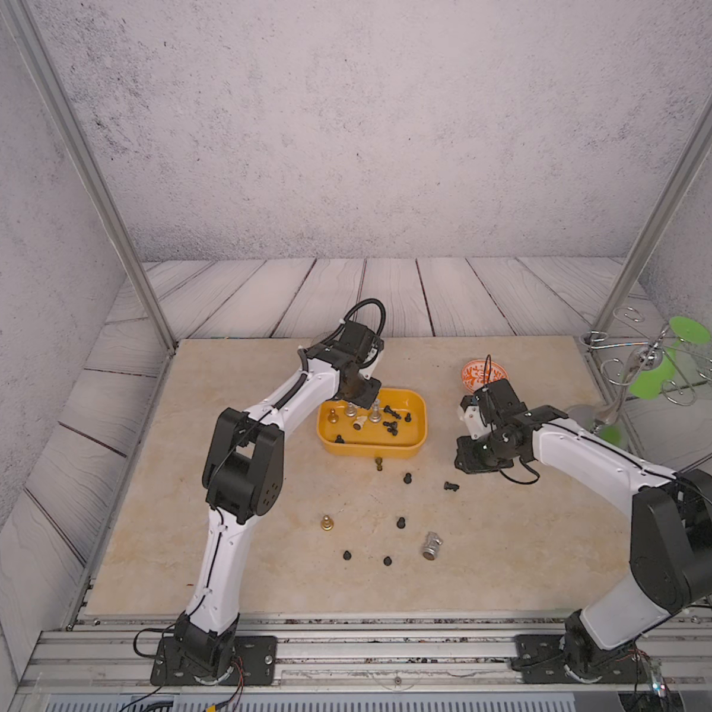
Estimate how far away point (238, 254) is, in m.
1.071
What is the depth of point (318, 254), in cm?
107.5
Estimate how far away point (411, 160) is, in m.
0.908
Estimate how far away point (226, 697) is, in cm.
71.1
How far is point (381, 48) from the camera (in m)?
0.766
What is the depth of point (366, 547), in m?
0.875
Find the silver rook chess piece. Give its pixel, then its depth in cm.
(432, 542), 86.9 cm
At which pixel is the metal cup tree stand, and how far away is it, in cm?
(658, 364), 82.1 cm
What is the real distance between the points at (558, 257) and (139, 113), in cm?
94.5
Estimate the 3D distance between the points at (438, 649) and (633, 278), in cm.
93.6
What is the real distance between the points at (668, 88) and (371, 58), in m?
0.540
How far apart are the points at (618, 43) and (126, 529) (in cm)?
127.2
